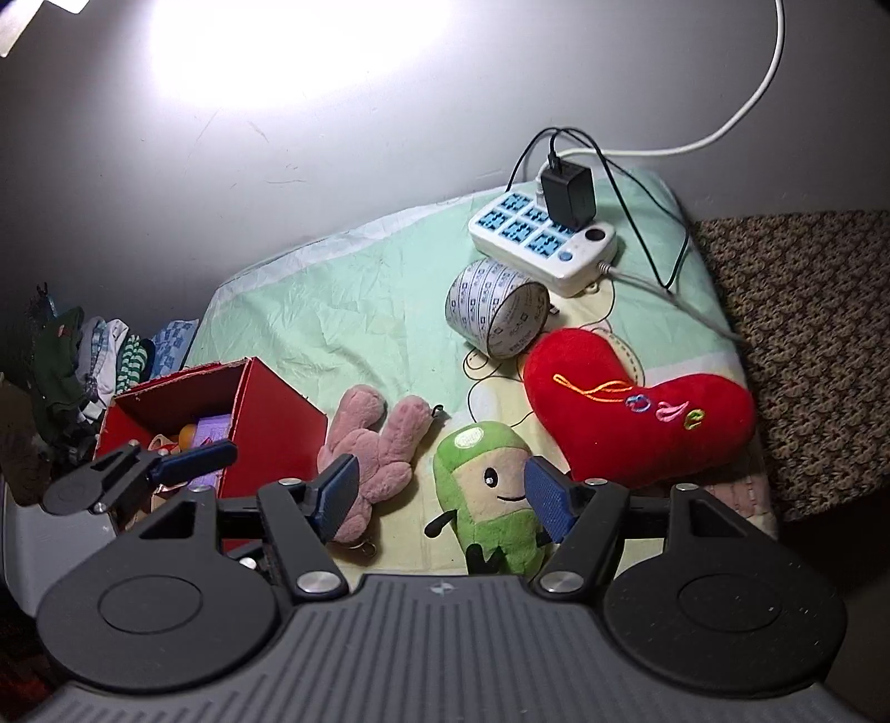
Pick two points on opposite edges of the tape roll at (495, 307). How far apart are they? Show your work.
True span ≈ 7.5 cm
Opposite edges: (469, 340), (523, 273)
Span in pixels = √((523 - 469)² + (340 - 273)²) = 86 px
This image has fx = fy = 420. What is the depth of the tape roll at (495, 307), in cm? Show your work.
Distance = focal length · true span / span in pixels = 420 · 7.5 / 86 = 36.6 cm
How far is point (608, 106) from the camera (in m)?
0.421
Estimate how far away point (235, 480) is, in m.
0.291
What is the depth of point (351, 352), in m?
0.474
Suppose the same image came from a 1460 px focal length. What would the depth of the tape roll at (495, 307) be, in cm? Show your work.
Distance = focal length · true span / span in pixels = 1460 · 7.5 / 86 = 127.3 cm
